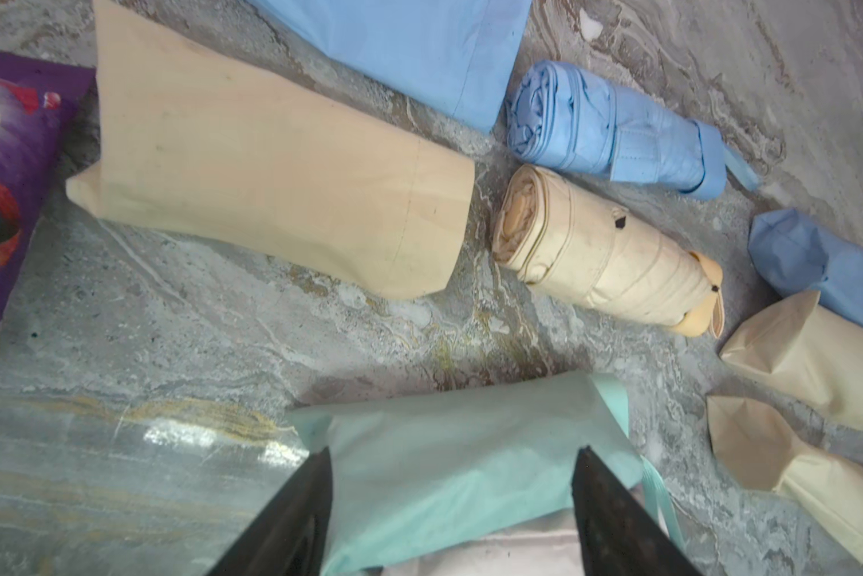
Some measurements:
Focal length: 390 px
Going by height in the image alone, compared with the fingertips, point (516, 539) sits lower.
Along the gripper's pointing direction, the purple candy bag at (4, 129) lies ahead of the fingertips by 3.3 inches.
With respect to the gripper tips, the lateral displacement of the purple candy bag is 6.5 inches left.
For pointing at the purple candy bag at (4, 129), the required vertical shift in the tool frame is up.
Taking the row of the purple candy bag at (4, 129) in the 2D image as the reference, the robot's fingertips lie below it.
